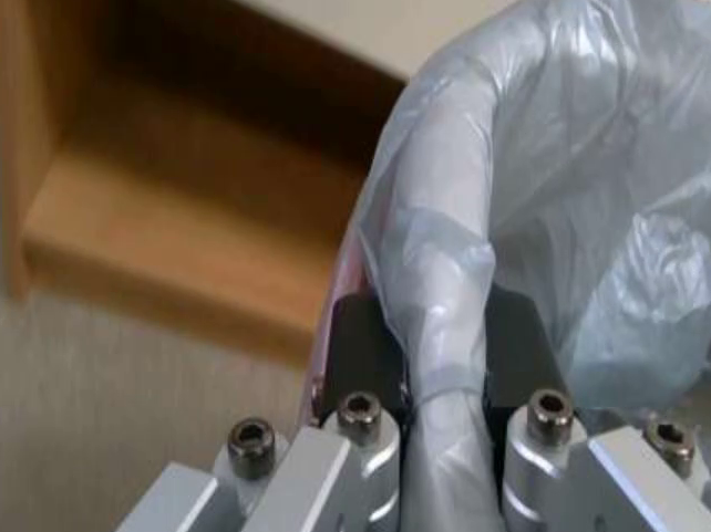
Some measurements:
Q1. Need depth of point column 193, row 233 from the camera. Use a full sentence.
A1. The z-distance from the camera to point column 193, row 233 is 49.7cm.

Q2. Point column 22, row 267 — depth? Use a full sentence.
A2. The depth of point column 22, row 267 is 45.0cm.

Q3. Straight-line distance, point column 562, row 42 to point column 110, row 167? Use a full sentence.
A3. The straight-line distance between point column 562, row 42 and point column 110, row 167 is 46.2cm.

